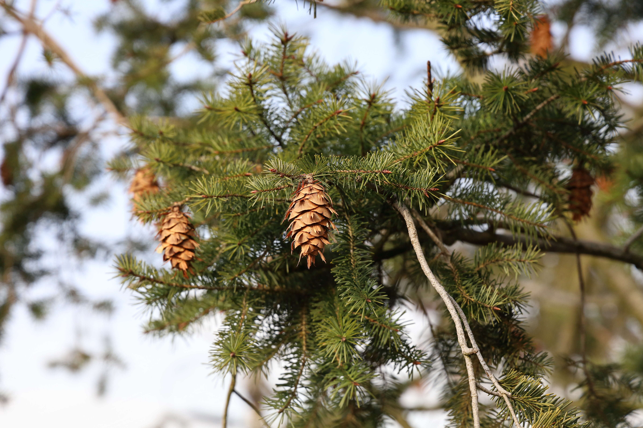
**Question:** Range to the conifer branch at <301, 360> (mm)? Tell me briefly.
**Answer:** Along the camera's viewing axis, the conifer branch at <301, 360> is 524 mm out.

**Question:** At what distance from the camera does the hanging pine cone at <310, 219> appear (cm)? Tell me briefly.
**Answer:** The hanging pine cone at <310, 219> lies at roughly 44.8 cm from the camera.

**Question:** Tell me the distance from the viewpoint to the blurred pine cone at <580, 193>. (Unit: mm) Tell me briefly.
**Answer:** The depth of the blurred pine cone at <580, 193> is 641 mm.

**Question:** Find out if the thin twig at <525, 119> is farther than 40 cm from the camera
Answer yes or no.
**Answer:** Yes

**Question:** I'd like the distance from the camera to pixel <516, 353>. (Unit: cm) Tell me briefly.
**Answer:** Pixel <516, 353> appears at a camera distance of 52.8 cm.

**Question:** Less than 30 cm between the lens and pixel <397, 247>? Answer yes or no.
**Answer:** No

